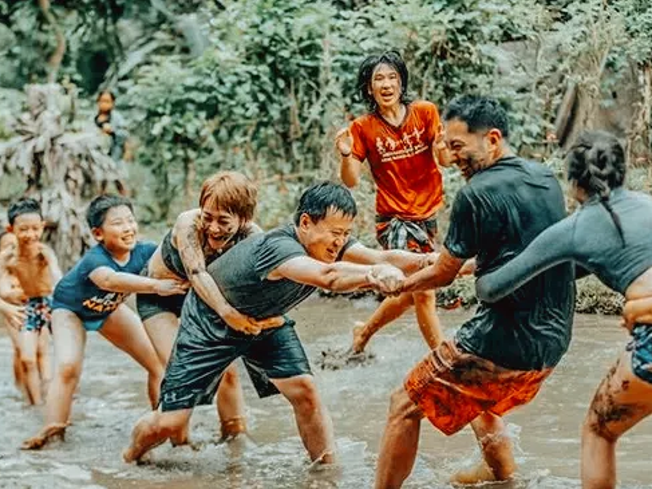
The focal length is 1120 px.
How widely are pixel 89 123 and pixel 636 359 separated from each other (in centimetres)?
1284

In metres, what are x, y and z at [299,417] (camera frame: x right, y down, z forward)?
(-0.13, 0.87, 5.66)

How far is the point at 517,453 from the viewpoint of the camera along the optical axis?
5.68 metres

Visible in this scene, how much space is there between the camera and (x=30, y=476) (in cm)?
597

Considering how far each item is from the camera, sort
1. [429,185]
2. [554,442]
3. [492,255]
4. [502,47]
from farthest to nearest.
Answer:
[502,47] → [429,185] → [554,442] → [492,255]

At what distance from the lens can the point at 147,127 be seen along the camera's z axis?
1367 cm

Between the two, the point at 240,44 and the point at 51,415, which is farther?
the point at 240,44

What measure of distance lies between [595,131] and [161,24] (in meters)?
15.8

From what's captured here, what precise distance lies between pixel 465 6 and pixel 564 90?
1624mm

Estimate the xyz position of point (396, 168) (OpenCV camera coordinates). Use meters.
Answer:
(0.44, -0.48, 7.03)

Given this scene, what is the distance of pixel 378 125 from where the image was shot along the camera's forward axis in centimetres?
699

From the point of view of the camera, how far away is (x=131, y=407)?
756 cm

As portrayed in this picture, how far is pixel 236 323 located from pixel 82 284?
172 centimetres

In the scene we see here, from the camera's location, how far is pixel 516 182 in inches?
174

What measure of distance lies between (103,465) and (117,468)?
0.13 meters

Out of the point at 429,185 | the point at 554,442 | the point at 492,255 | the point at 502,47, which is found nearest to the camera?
the point at 492,255

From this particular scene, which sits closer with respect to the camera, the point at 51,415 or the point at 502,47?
the point at 51,415

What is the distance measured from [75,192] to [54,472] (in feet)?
23.3

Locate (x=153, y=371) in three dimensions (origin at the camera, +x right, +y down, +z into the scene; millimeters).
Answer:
(-1046, 770, 6801)

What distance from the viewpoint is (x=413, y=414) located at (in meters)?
4.70

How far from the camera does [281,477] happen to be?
5652 mm

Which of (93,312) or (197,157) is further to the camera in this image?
(197,157)

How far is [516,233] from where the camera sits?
4.43 metres
